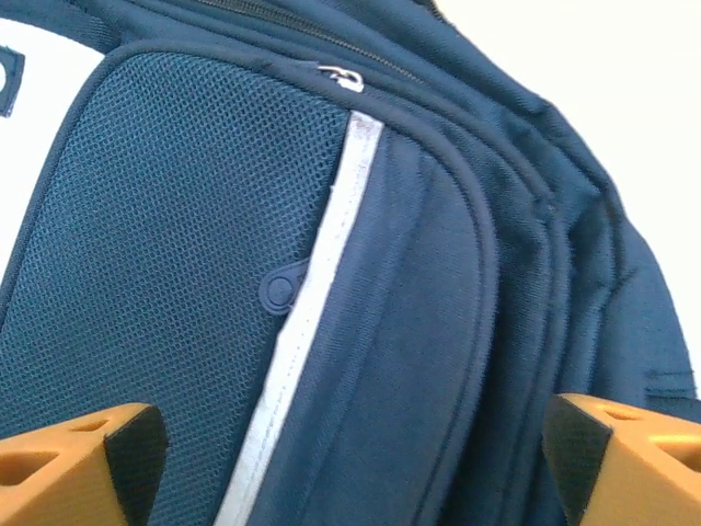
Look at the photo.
Question: What depth does the camera see the spot at column 136, row 476 at in centimetres?
Answer: around 8.4 cm

Question: camera to the spot at column 118, row 393 longer than camera to the spot at column 558, row 25?
Answer: no

Question: From the camera, how far is the spot at column 550, row 385 in centimetres?
Answer: around 11.4 cm

Question: What depth does the camera see the spot at column 347, row 89 at in centimetres?
Answer: around 12.3 cm

